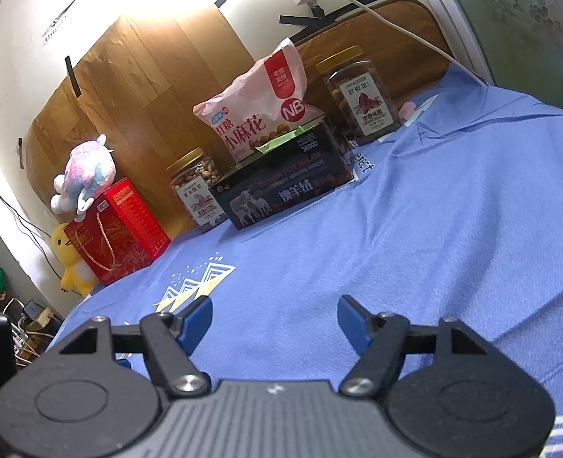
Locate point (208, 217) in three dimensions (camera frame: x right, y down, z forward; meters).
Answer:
(-0.147, -0.023, 0.561)

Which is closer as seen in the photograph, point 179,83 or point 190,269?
point 190,269

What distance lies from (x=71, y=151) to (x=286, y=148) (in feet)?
2.070

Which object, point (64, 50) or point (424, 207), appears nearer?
point (424, 207)

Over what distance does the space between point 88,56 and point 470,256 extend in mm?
813

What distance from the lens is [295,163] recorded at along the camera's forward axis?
1.227 ft

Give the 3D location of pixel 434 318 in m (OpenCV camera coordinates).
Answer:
(0.085, 0.049, 0.136)

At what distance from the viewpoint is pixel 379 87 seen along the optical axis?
0.416 meters

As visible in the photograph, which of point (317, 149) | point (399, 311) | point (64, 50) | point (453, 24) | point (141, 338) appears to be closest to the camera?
point (141, 338)

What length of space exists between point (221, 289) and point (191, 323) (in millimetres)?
206

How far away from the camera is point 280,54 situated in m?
0.449

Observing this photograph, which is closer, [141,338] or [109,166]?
[141,338]

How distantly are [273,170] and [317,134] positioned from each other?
8.0 cm

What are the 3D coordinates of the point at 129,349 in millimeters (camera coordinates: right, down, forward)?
(-55, 44, 87)

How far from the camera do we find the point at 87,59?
0.491 m

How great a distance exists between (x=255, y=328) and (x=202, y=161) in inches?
16.18

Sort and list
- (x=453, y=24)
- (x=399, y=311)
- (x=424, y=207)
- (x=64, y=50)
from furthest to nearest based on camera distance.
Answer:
1. (x=64, y=50)
2. (x=453, y=24)
3. (x=424, y=207)
4. (x=399, y=311)

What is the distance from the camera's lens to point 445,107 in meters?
0.362

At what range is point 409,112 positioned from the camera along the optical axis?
46.8 cm

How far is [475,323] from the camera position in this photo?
121mm

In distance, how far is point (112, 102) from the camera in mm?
547

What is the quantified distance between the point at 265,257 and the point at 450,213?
196 mm

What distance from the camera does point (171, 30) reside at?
46.7cm
